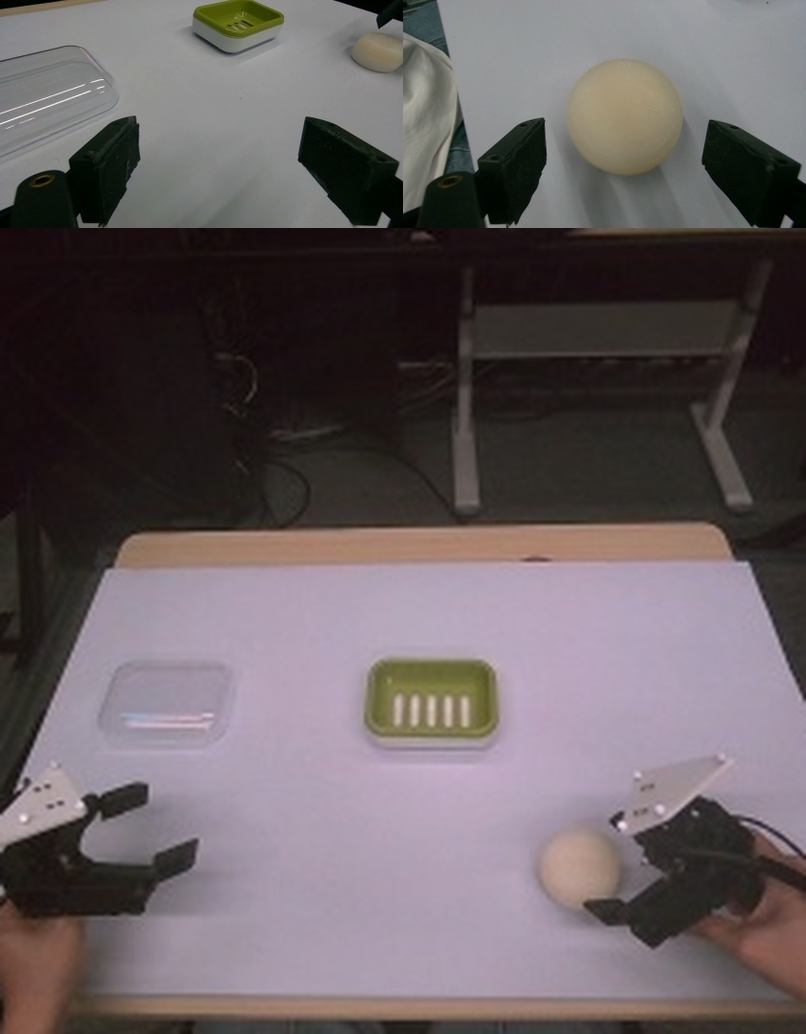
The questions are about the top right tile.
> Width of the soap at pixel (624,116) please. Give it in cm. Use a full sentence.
The width across the soap at pixel (624,116) works out to 6.4 cm.
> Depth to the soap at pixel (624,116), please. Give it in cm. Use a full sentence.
The soap at pixel (624,116) lies at roughly 11.0 cm from the camera.
